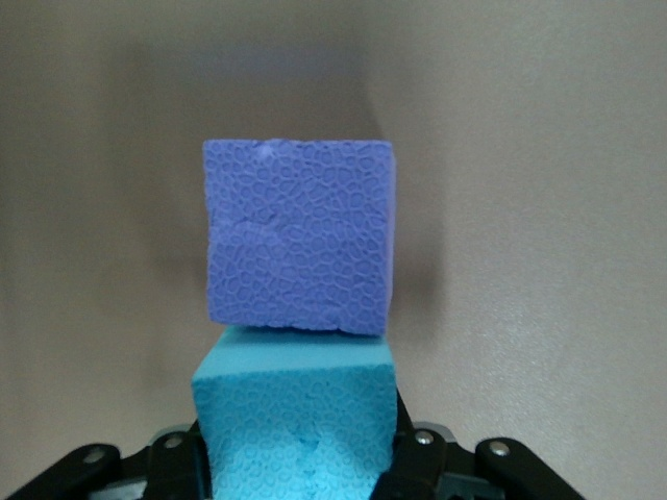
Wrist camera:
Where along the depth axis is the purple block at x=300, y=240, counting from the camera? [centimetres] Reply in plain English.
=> The camera sees the purple block at x=300, y=240 at a depth of 11.5 centimetres.
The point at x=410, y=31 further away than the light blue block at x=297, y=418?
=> yes
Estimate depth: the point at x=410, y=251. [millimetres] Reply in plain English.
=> The point at x=410, y=251 is at a depth of 176 millimetres.
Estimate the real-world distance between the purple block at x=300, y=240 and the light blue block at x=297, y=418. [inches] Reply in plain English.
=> Going straight from the purple block at x=300, y=240 to the light blue block at x=297, y=418 covers 2.1 inches.
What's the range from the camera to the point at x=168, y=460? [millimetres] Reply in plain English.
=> The point at x=168, y=460 sits 104 millimetres from the camera.
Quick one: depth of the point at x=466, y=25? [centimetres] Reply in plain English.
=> Measured from the camera, the point at x=466, y=25 is 16.2 centimetres away.
